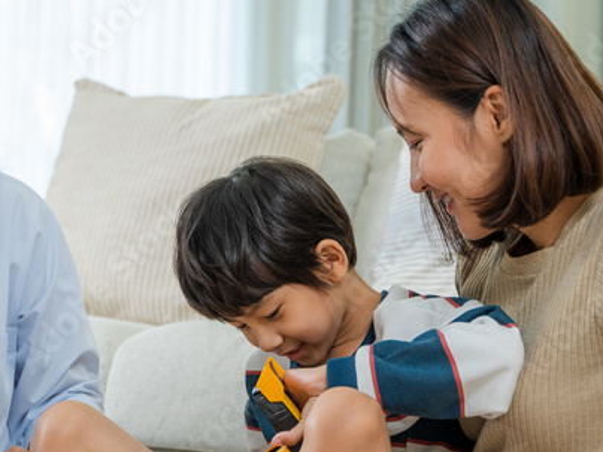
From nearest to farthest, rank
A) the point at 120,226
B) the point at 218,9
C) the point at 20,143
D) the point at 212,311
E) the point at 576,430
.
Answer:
1. the point at 576,430
2. the point at 212,311
3. the point at 120,226
4. the point at 20,143
5. the point at 218,9

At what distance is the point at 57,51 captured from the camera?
142 inches

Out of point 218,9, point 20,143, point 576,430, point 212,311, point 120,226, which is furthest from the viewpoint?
point 218,9

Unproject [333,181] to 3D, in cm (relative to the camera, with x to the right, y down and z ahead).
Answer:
(7, -9, 257)

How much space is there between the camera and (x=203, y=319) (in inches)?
80.5

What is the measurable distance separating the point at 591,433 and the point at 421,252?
1059 millimetres

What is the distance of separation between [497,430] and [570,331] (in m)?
0.12

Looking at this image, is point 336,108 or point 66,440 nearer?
point 66,440

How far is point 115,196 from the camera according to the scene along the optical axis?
2.42 m

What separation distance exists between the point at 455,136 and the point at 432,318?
0.19 m

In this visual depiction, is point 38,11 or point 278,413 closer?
point 278,413

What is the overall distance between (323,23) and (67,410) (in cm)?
331

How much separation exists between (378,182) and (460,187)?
1.37 m

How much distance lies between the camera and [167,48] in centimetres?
399

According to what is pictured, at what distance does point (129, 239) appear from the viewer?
2365mm

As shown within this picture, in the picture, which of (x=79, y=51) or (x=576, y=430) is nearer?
(x=576, y=430)

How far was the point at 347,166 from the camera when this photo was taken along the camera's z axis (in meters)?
2.59

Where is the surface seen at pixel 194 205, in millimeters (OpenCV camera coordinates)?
(-119, -23, 1344)

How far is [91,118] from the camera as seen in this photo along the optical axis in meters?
2.62

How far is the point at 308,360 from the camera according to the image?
1.36m

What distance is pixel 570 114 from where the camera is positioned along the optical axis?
3.71 ft

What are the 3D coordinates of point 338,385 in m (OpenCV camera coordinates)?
(0.04, 0.16, 1.17)

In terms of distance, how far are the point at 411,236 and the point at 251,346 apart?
0.54 m
